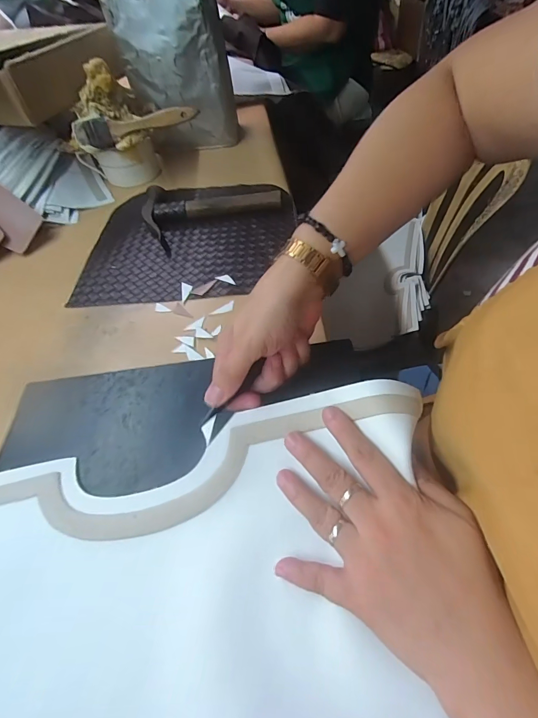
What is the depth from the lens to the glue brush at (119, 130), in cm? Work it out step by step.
Edge pixels: (72, 130), (197, 115)
Physical span across the line of sight: about 18.0 cm
Span in pixels = sqrt((197 - 72)^2 + (130 - 115)^2) = 126 px
Focal length: about 370 px
Distance from the camera = focal length * physical span / span in pixels = 370 * 18.0 / 126 = 52.9 cm
